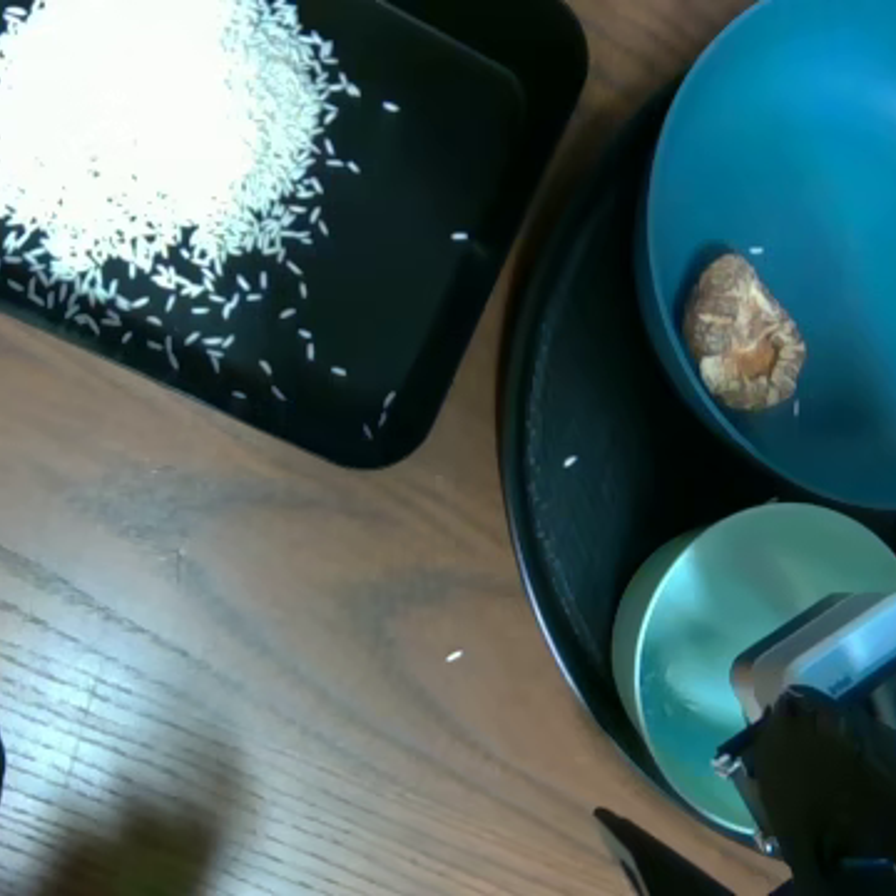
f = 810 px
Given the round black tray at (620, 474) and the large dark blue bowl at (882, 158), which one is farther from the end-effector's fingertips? The large dark blue bowl.
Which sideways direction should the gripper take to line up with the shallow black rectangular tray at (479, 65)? Right.
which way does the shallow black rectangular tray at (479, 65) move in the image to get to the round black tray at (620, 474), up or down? Down.
